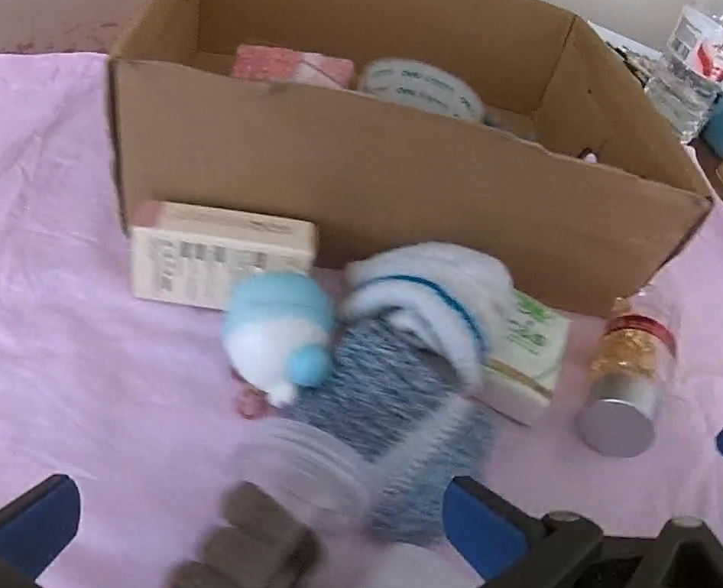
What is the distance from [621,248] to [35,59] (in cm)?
42.5

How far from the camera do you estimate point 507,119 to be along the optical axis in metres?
0.451

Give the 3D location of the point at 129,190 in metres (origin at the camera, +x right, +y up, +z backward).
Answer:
(-0.106, 0.050, -0.247)

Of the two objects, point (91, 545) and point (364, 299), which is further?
point (364, 299)

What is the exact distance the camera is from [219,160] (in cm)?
23.3

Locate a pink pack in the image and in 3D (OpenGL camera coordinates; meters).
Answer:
[290, 66], at (-0.042, 0.150, -0.354)

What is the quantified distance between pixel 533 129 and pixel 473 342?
11.73 inches

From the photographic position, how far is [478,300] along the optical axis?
0.230 meters

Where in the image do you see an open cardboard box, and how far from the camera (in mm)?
(390, 177), 241 mm

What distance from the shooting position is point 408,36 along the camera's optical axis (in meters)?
0.404

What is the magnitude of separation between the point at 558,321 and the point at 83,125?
30.7cm

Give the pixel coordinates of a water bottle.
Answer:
(703, 47)

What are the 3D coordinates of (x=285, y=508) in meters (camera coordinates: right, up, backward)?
(-0.023, -0.067, -0.169)

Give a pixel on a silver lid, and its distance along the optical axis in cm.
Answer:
[624,379], 24.9 cm

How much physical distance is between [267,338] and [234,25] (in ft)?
0.943

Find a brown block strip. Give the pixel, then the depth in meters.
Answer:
(238, 570), 0.154 meters

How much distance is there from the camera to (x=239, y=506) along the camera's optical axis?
17.1cm

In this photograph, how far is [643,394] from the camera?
0.241m

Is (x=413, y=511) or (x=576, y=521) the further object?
(x=413, y=511)

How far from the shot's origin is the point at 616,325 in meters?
0.278

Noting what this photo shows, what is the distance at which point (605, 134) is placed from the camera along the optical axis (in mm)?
357

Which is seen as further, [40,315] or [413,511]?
[40,315]

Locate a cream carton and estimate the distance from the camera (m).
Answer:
[218, 252], 0.238 m
